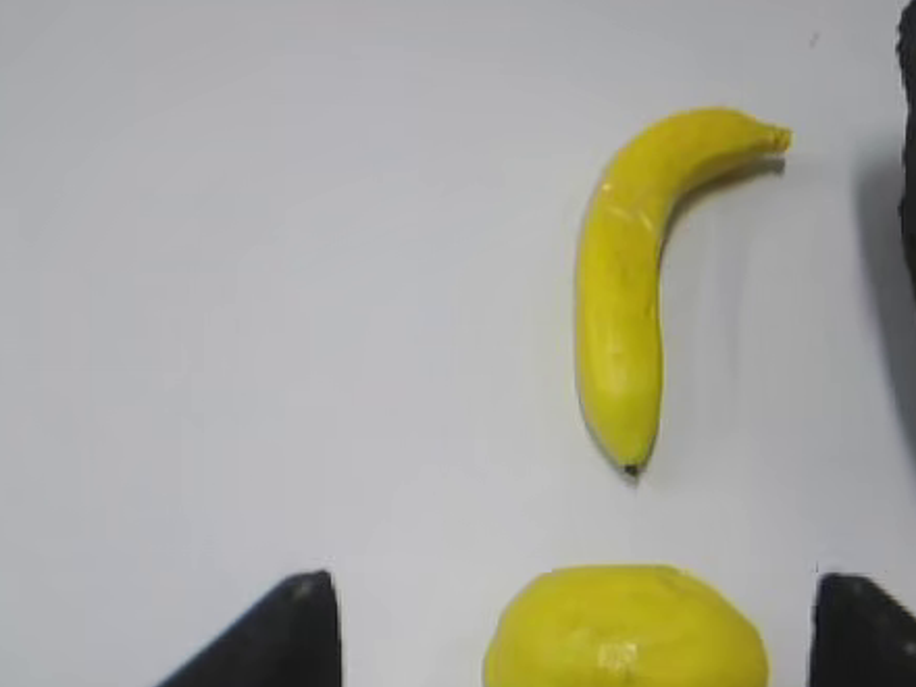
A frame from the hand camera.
Input: Which half of the picture (left or right) would you mask so that the banana at x=631, y=282 disappears?
Output: right
Input: To keep a napkin apart from the banana at x=631, y=282, which side of the photo, left or right, should it be placed on?
Output: left
Input: To move the pale-green guava-like fruit at x=627, y=669 closer to the middle of the picture, which way would it have to go, right or left?
Output: left
Input: Suppose I mirror this picture across its vertical axis. Would the pale-green guava-like fruit at x=627, y=669 then appear on the left or right?
Output: left
